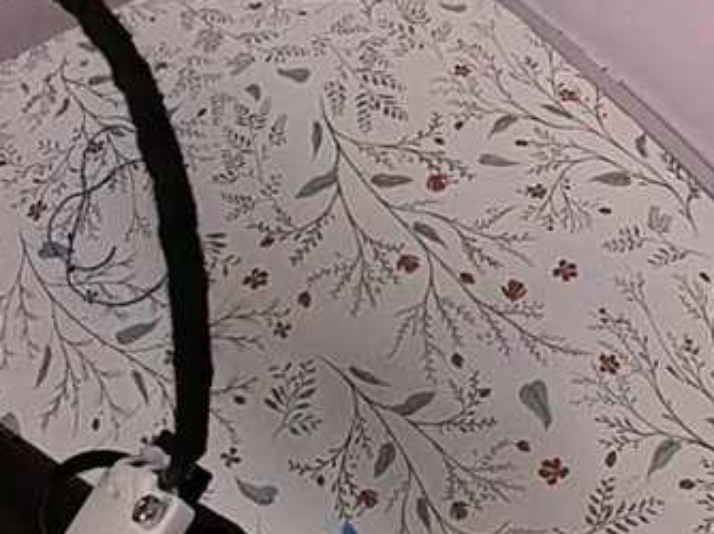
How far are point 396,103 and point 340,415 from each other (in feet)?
0.887

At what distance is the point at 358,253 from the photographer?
0.507 meters

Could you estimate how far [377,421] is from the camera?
1.432ft

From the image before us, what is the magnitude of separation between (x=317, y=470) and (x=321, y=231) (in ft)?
0.579

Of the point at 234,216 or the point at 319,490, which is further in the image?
the point at 234,216

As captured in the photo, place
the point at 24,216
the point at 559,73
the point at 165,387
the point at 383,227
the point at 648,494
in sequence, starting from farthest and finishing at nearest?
the point at 559,73 → the point at 24,216 → the point at 383,227 → the point at 165,387 → the point at 648,494

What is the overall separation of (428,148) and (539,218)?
0.105 metres

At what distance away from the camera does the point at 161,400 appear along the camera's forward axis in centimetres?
45.6

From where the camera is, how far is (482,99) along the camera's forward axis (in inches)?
22.89

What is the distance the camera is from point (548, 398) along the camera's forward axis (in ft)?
1.425

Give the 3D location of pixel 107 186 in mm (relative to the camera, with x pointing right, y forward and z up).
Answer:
(-201, 564, 65)

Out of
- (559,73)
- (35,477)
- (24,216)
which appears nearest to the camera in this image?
(35,477)

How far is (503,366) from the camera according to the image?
0.449 metres

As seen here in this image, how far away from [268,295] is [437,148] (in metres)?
0.176

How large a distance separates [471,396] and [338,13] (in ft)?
1.299

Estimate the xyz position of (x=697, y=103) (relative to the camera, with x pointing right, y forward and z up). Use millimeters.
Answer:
(270, 526, 129)

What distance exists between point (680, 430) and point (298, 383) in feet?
0.796

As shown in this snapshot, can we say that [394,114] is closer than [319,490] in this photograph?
No

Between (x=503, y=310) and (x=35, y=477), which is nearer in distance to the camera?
(x=35, y=477)

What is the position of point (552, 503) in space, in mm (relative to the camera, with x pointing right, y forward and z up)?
(113, 398, -137)

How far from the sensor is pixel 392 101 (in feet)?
1.924

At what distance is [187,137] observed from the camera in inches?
23.05

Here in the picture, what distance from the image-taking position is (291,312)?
48.4 centimetres
